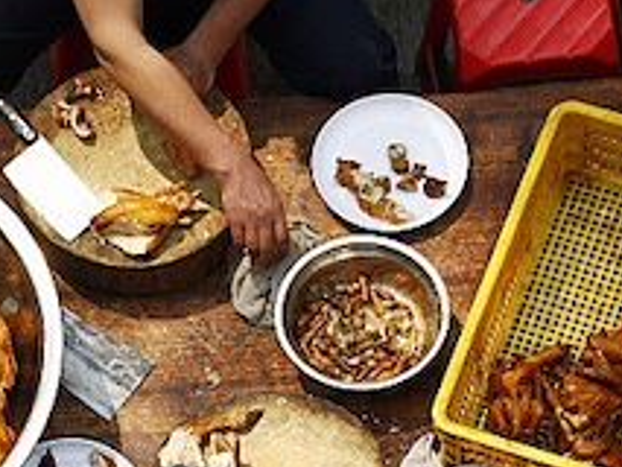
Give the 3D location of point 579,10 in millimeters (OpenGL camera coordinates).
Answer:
(583, 486, -5172)

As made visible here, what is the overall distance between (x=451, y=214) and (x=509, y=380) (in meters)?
0.40

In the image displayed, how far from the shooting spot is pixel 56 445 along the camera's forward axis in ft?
14.6

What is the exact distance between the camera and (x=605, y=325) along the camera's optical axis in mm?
4638

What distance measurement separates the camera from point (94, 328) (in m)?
4.56

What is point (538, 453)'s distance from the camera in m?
4.26

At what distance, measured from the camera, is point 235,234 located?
15.0 feet

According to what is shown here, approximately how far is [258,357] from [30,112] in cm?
71

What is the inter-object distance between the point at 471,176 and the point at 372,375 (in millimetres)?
477

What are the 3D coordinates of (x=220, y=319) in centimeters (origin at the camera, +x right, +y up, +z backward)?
(-18, -17, -460)

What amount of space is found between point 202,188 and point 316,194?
23 cm

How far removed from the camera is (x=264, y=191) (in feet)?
14.9

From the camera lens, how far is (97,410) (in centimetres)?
450

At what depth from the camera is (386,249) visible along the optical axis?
4.58 meters

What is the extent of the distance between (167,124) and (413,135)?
1.66 feet

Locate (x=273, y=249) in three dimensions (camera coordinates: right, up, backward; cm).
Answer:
(-7, -3, -456)

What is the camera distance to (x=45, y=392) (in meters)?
4.18
